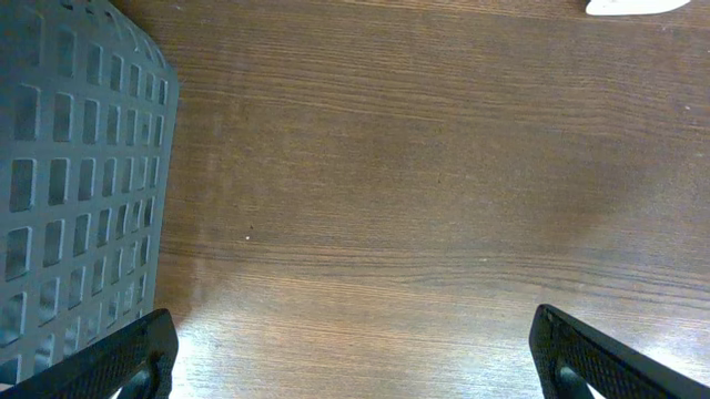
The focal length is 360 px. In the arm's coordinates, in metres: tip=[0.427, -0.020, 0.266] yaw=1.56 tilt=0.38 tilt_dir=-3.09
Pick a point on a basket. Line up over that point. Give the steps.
Basket: pixel (78, 166)
Going straight down, the gripper lands at: (362, 212)
Offset right in the picture ≈ -0.178 m
Offset up in the picture ≈ 0.042 m
Picture right, in the arm's axes = (cos(yaw), sin(yaw)) = (cos(1.56), sin(1.56)) = (0.011, 1.000)
Picture up, in the arm's axes = (-sin(yaw), cos(yaw)) = (-1.000, 0.011)
Move = offset right × picture right + offset up × picture up = -0.178 × (0.011, 1.000) + 0.042 × (-1.000, 0.011) = (-0.044, -0.178) m
New position = tip + move = (0.427, -0.020) + (-0.044, -0.178) = (0.383, -0.198) m
Length of the move = √((-0.044)² + (-0.178)²) = 0.183 m
Lined up already (within 0.02 m)? 0.183 ≥ 0.02, so no
